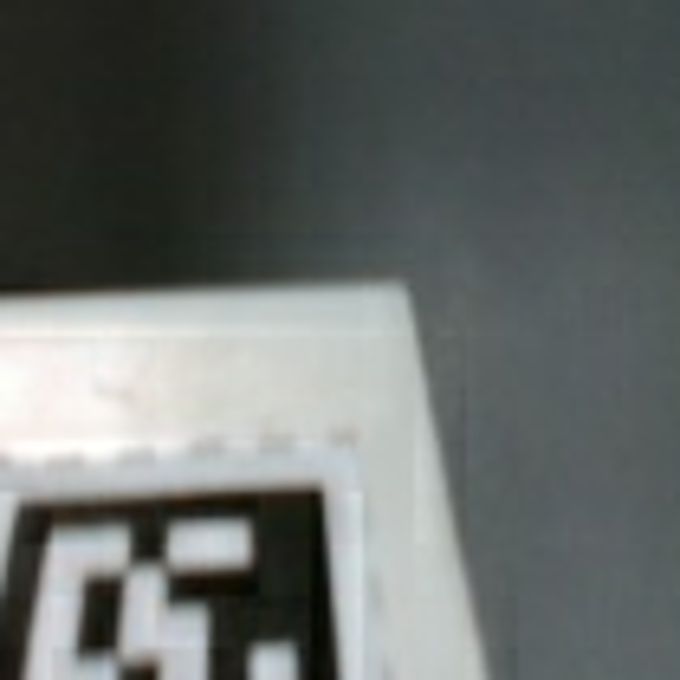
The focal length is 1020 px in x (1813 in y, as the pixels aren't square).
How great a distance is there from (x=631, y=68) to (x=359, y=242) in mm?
36

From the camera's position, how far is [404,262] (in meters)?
0.135

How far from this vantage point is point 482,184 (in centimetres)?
13.3

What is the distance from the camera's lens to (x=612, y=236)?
136mm

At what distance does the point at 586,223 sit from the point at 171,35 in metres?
0.055

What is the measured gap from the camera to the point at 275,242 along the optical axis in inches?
5.23

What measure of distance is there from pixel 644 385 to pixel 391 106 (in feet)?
0.137

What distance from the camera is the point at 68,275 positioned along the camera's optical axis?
13.2 centimetres

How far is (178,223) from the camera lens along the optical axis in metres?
0.131

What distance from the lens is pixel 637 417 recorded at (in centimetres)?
14.3

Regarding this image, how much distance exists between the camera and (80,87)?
126 mm

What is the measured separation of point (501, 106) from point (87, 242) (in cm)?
5.4

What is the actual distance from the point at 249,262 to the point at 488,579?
44 millimetres

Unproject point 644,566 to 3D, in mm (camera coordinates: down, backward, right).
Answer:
(18, -149, 43)

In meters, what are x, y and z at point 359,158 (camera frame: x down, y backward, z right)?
(-0.013, -0.131, 0.002)

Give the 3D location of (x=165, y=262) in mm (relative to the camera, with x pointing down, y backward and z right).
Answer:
(-6, -132, -23)

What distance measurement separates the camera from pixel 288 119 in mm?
129

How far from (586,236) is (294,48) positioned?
41 mm
